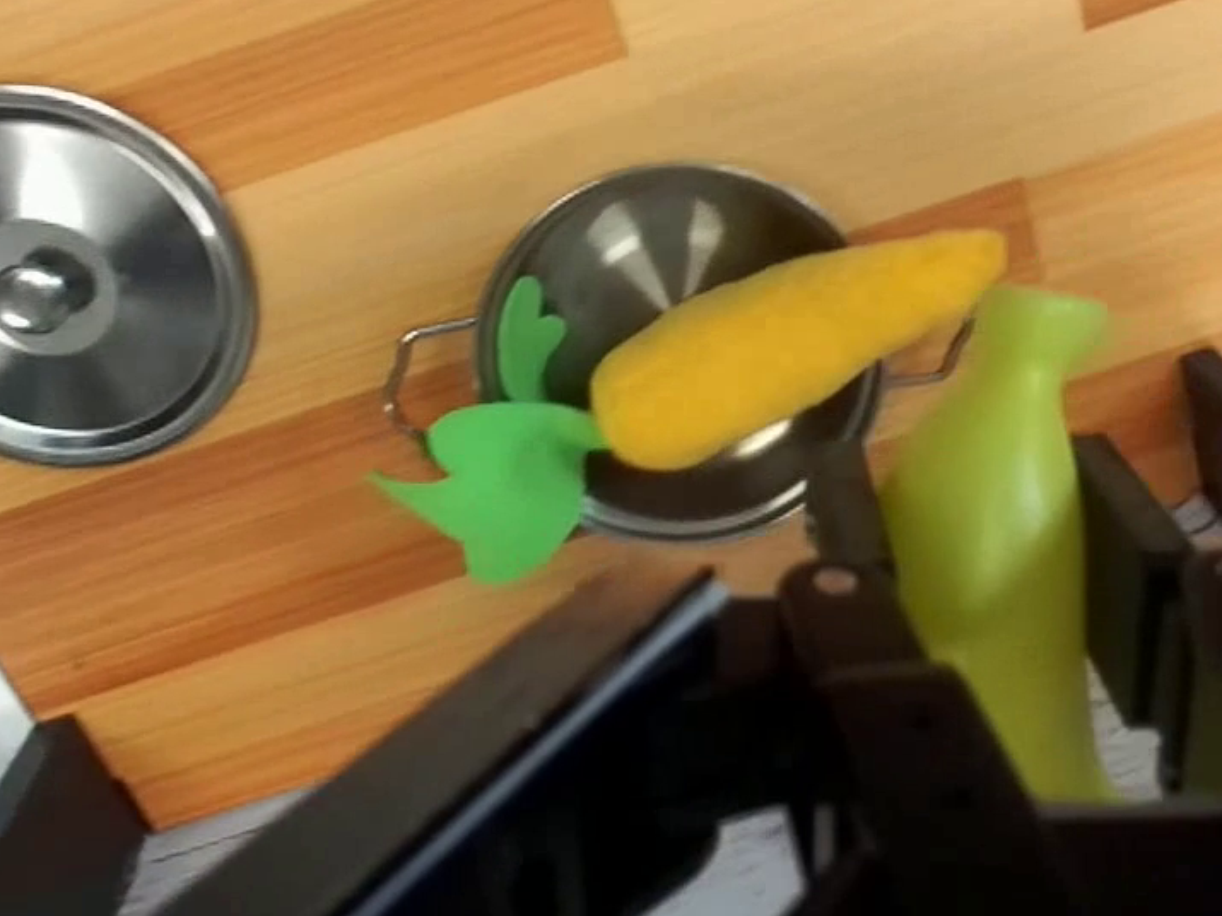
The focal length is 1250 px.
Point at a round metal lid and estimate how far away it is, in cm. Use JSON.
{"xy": [40, 264], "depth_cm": 30.8}
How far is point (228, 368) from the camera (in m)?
0.32
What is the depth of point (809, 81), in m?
0.31
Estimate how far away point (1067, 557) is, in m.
0.16
